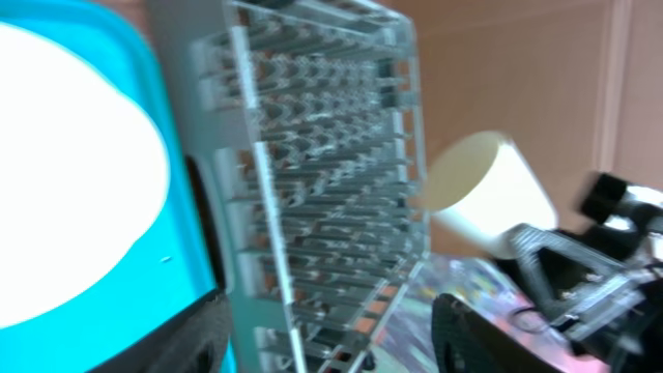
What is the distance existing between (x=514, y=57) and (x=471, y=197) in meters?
0.69

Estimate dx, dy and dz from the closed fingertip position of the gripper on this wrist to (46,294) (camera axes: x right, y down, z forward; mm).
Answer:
(-196, 40, 134)

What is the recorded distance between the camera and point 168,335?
6.5 centimetres

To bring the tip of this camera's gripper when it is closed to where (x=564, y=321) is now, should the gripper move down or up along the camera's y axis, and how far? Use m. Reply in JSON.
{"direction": "down", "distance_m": 0.067}

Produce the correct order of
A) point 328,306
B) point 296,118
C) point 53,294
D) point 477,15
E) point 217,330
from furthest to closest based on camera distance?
point 477,15 → point 328,306 → point 296,118 → point 53,294 → point 217,330

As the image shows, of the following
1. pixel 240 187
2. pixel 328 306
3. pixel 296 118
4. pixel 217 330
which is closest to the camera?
pixel 217 330

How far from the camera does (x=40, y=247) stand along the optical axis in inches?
9.08

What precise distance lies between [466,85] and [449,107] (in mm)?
66

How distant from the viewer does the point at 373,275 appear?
652 mm

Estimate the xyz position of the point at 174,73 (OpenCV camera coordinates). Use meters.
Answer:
(-0.147, -0.106, 0.312)

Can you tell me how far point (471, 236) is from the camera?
25.3cm

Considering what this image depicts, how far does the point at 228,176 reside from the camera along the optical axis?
0.32m

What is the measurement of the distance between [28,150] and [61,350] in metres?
0.15

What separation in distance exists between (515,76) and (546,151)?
0.19 meters

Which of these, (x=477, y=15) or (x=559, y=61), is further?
(x=477, y=15)

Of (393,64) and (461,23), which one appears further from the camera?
(461,23)

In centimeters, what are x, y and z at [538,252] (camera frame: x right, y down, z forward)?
(15.1, 4.8, 24.5)

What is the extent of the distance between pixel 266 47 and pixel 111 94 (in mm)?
200

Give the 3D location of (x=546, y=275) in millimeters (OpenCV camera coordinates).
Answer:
(159, 65, 248)

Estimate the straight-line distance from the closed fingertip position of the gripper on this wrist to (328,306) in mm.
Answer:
466

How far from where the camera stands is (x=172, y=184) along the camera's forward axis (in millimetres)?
323

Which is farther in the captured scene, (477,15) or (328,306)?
(477,15)

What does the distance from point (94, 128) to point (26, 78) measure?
0.163 feet

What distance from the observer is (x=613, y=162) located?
2.397 ft

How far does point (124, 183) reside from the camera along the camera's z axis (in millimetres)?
273

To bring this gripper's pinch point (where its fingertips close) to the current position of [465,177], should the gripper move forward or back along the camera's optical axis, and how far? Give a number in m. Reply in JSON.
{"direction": "forward", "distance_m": 0.146}

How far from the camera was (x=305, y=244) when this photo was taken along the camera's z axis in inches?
19.02
